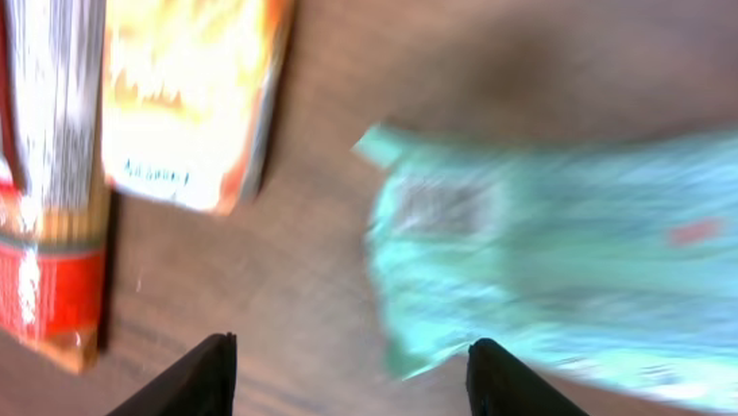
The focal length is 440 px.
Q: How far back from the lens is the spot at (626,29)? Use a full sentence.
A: The spot at (626,29) has a depth from the camera of 114 millimetres.
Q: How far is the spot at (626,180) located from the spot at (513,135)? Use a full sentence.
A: From the spot at (626,180) to the spot at (513,135) it is 33 millimetres.
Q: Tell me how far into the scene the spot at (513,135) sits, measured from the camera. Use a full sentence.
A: The distance between the lens and the spot at (513,135) is 128 millimetres.
